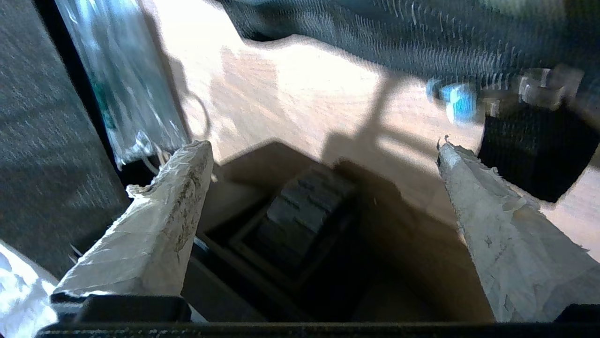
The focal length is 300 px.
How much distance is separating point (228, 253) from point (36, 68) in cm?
44.3

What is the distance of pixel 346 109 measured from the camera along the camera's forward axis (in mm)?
317

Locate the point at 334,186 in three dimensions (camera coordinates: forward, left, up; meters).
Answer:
(0.310, -0.034, -0.016)

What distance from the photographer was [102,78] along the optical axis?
0.482 m

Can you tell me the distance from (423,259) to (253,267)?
21.3 cm

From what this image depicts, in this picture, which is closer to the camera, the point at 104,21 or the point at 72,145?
the point at 104,21

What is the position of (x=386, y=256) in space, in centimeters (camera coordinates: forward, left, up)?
(40.0, -11.3, -11.3)

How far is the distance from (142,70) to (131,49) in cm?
3.3

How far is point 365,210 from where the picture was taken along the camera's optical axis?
14.93 inches

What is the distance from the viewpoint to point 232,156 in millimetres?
515

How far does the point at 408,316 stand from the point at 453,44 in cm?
29.4

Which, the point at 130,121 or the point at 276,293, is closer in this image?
the point at 276,293

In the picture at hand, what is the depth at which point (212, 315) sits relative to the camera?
0.229 metres

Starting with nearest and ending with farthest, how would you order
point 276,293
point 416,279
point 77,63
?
point 276,293 → point 416,279 → point 77,63

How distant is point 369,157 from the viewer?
0.333m

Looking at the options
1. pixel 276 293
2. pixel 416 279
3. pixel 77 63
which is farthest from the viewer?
pixel 77 63

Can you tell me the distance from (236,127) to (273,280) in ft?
0.871

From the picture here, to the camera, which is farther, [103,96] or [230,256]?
[103,96]

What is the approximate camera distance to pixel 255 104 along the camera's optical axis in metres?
0.404

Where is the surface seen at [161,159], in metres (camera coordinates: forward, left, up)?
(0.716, 0.332, 0.028)

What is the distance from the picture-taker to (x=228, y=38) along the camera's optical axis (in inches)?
14.66

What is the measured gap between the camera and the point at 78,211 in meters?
0.589

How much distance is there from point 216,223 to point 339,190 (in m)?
0.145
